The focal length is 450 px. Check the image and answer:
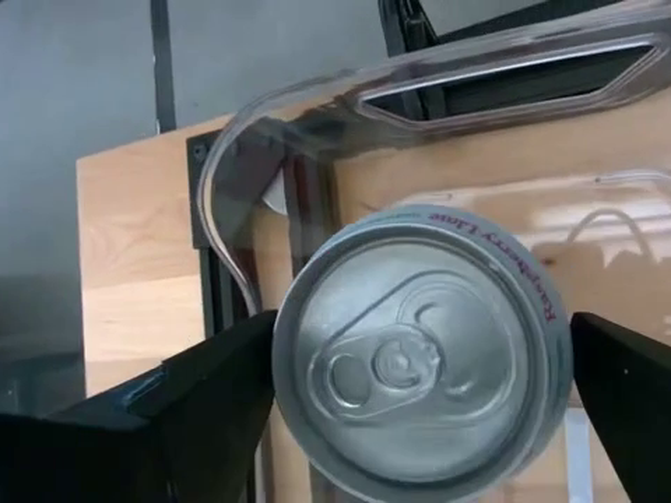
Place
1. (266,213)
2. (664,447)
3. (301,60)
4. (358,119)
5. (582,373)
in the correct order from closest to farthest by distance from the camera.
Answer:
(664,447)
(582,373)
(358,119)
(266,213)
(301,60)

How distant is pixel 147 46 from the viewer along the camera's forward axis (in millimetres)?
1373

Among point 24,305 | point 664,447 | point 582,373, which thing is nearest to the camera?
point 664,447

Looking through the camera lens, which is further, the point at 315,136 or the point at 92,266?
the point at 92,266

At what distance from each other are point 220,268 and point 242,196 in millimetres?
40

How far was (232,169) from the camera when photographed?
0.229 metres

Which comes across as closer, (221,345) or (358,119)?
(221,345)

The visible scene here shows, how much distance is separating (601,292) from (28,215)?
1831mm

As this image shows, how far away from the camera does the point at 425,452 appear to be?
87mm

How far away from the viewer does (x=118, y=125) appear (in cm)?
141.7

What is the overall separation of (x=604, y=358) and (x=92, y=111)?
167.4 cm

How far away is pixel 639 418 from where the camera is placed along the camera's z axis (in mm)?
75

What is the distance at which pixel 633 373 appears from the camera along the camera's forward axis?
76mm

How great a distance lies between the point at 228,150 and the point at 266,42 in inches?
41.72

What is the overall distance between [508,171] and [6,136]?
6.460ft

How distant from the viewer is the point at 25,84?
1.648 metres

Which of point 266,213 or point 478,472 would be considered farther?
point 266,213

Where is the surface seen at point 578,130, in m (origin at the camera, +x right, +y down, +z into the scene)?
(0.103, -0.051, 0.184)

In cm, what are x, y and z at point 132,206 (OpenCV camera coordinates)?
(-12.9, -2.9, 29.9)

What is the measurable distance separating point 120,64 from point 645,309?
1.586 meters

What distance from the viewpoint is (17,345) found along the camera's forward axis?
5.248 feet

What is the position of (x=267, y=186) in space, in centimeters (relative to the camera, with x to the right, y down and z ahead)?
(-3.2, -3.1, 22.3)

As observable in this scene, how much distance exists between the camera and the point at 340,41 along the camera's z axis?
1058 millimetres
